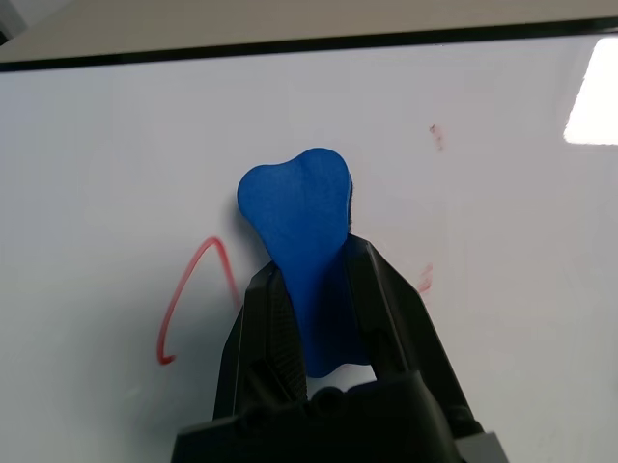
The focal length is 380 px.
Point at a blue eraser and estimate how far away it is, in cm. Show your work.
Location: (294, 202)
Endpoints: (285, 162), (349, 362)
Apparent span = √((349 - 285)² + (362 - 162)²) = 210 px
Real span ≈ 7.1 cm
Distance = focal length × real span / apparent span = 380 × 7.1 / 210 = 12.8 cm
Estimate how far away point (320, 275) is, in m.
0.123
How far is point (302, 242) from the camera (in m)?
0.124
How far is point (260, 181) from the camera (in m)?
0.125
